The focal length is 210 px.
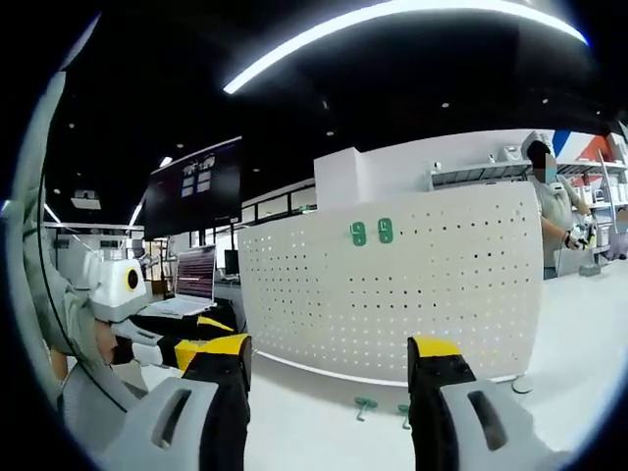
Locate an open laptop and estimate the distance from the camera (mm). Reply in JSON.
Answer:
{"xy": [191, 285], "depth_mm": 770}

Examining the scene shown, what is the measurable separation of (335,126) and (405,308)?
2.88 metres

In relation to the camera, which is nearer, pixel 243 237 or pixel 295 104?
pixel 243 237

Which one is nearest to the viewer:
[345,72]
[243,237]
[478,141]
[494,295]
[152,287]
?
[494,295]

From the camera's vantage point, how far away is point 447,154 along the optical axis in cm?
233.8

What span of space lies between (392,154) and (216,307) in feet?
9.74

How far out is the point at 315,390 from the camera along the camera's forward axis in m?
0.35

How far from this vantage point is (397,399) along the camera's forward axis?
0.28 m

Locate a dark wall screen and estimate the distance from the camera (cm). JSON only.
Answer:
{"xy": [196, 186], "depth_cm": 71.2}

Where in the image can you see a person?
(554,211)

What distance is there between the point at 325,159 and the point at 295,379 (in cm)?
318.0

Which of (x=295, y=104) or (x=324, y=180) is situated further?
(x=324, y=180)

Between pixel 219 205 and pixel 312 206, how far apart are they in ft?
11.17

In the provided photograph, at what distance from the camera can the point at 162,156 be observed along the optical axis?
2.32 metres

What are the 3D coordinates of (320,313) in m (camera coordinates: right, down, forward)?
(-0.009, 0.153, 0.424)

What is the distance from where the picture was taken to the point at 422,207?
1.056ft

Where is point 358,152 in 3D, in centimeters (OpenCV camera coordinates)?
(52.8, -138.7, 300.7)

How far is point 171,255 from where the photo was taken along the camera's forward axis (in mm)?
3561

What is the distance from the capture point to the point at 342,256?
1.305ft

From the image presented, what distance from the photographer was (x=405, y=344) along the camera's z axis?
33.1 cm
